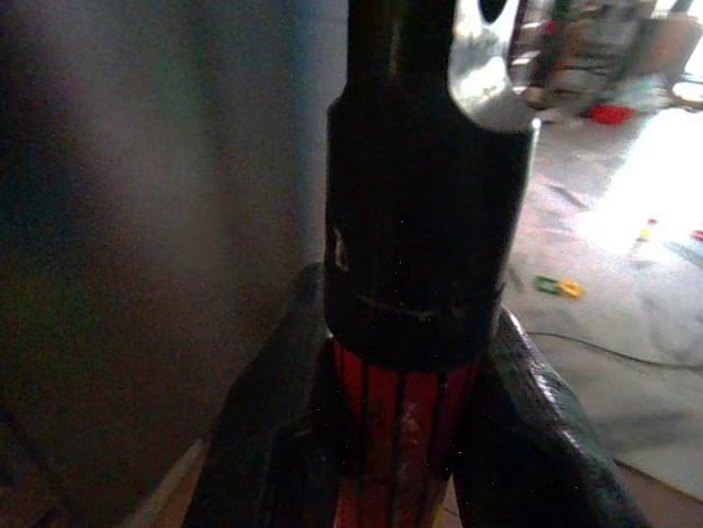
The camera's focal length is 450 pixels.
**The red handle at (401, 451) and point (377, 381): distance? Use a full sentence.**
The actual distance between the red handle at (401, 451) and point (377, 381) is close to 1.4 centimeters.

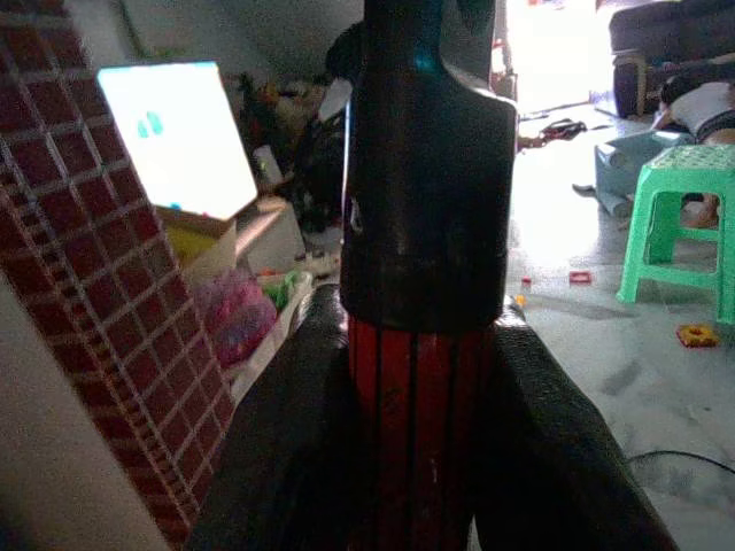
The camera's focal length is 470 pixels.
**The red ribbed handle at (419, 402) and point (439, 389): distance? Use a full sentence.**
The actual distance between the red ribbed handle at (419, 402) and point (439, 389) is close to 0.3 centimeters.

